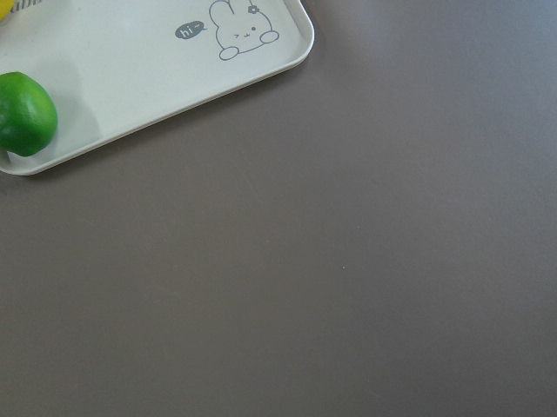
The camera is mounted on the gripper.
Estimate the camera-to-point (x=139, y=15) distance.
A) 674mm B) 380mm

B

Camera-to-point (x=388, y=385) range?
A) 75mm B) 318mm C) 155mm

B

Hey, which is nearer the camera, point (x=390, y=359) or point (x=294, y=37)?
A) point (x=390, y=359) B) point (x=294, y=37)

A

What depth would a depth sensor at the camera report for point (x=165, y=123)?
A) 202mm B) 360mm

B

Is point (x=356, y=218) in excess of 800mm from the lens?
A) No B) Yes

A

